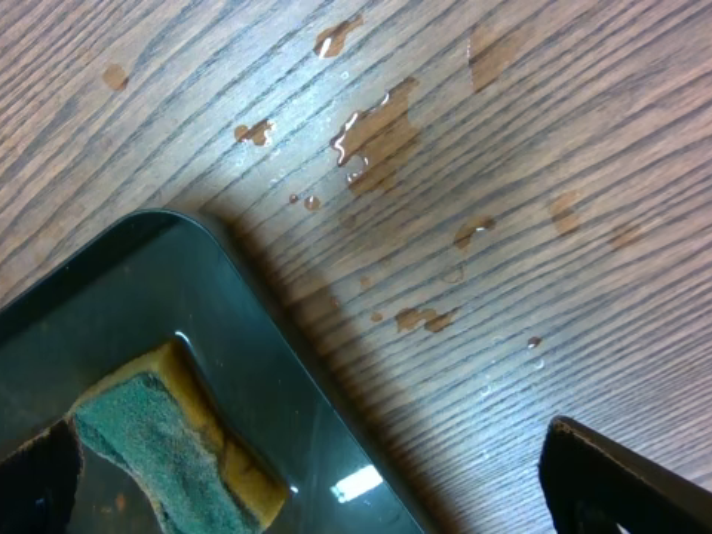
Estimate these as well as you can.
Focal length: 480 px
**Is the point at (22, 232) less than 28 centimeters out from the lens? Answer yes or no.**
Yes.

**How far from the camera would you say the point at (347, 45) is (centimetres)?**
18.1 centimeters.

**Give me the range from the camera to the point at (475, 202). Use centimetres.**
19.7 centimeters.

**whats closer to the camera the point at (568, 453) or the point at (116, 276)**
The point at (568, 453).

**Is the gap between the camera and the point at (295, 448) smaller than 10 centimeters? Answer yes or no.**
No.

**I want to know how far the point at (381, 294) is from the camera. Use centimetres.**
20.7 centimeters.

